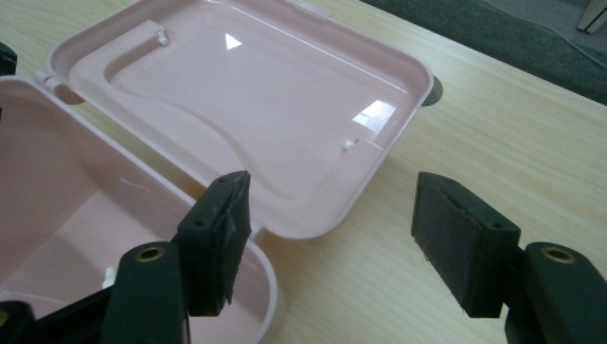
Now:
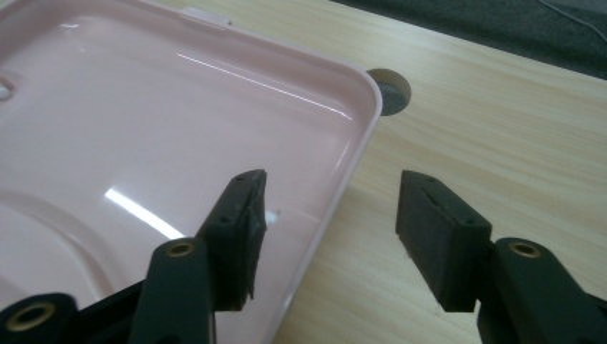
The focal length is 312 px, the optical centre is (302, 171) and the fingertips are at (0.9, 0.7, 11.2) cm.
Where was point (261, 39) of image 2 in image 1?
[351, 27]
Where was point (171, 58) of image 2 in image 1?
[280, 35]
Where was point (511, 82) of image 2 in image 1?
[524, 94]
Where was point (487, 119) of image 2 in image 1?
[500, 120]
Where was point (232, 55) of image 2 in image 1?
[325, 36]
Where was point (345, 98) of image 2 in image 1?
[406, 79]
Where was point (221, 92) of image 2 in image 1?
[313, 60]
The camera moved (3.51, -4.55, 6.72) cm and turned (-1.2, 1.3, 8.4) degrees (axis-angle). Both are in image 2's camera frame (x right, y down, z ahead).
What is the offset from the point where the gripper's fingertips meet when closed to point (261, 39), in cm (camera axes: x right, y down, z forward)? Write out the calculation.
Same point in image 1: (351, 27)
Lens distortion: small
Corrected for the turn = (351, 27) rotated by (1.2, -1.3, -8.4) degrees = (322, 14)
Disparity in x = 322 - 261 = 61 px
Pixels from centre = 322 - 302 = 20 px
Depth = (focal length * move right - pixels from centre * move ahead) / disparity = (312 * 3.51 - 20 * 6.72) / 61 = (1095.12 - 134.4) / 61 = 960.72 / 61 = 15.7 cm
Right of the camera = (x - centre x) * depth / focal length = (261 - 302) * 15.7 / 312 = -2.1 cm
Down from the camera = (y - centre y) * depth / focal length = (39 - 171) * 15.7 / 312 = -6.6 cm
From the fingertips = (right, down, depth) - fingertips = (-2.1, -6.6, 15.7) - (0.9, 0.7, 11.2) = (-3.0, -7.3, 4.5) cm
Would closing now pinch that exact spot? no
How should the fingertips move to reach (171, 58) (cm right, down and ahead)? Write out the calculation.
Same point in image 1: (280, 35)
Lens distortion: small
Corrected for the turn = (280, 35) rotated by (1.2, -1.3, -8.4) degrees = (252, 32)
Disparity in x = 252 - 171 = 81 px
Pixels from centre = 252 - 302 = -50 px
Depth = (focal length * move right - pixels from centre * move ahead) / disparity = (312 * 3.51 - (-50) * 6.72) / 81 = (1095.12 - (-336)) / 81 = 1431.12 / 81 = 17.7 cm
Right of the camera = (x - centre x) * depth / focal length = (171 - 302) * 17.7 / 312 = -7.4 cm
Down from the camera = (y - centre y) * depth / focal length = (58 - 171) * 17.7 / 312 = -6.4 cm
From the fingertips = (right, down, depth) - fingertips = (-7.4, -6.4, 17.7) - (0.9, 0.7, 11.2) = (-8.3, -7.1, 6.5) cm
Would closing now pinch that exact spot? no
